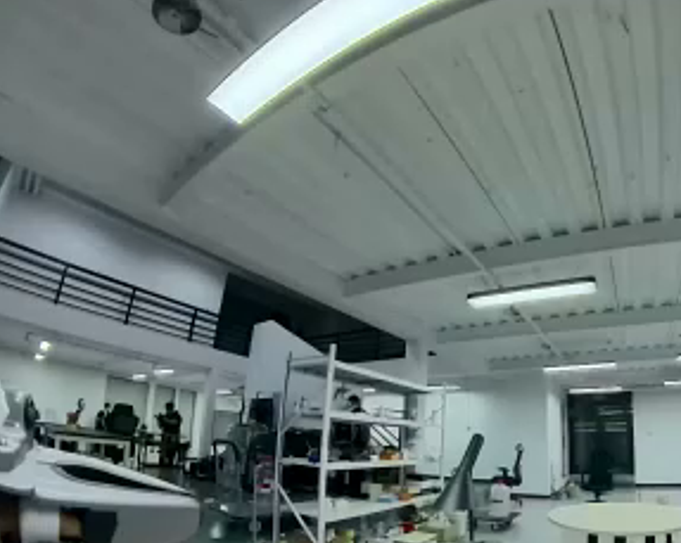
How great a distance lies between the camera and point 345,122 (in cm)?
195.4

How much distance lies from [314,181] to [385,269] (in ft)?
3.87

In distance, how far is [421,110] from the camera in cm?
177.5

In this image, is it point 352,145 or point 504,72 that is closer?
point 504,72

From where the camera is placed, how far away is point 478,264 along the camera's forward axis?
2587 mm

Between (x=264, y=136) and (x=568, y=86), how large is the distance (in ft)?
5.14

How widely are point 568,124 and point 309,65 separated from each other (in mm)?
1213

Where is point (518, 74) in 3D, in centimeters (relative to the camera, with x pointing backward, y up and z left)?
(-143.7, 91.2, -69.2)

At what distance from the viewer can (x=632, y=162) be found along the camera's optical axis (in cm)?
158.3

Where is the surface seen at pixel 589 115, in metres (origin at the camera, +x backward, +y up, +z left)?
(-1.466, 0.840, -1.101)

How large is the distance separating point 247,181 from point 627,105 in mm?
2215

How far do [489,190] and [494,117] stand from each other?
0.57 metres

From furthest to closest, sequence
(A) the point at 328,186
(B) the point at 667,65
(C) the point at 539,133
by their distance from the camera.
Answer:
(A) the point at 328,186 → (C) the point at 539,133 → (B) the point at 667,65

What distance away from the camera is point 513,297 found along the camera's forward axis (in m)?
2.55

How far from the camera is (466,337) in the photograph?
13.813 feet

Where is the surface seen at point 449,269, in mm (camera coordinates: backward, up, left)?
(-2869, 42, -861)

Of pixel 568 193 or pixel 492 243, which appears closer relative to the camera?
pixel 568 193

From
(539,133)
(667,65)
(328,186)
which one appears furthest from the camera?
(328,186)

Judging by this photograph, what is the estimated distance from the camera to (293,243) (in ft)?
10.43

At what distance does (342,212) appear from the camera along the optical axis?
269.0 centimetres

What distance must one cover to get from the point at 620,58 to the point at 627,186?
884mm

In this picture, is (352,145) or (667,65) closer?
(667,65)

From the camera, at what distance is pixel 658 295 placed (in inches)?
103.25
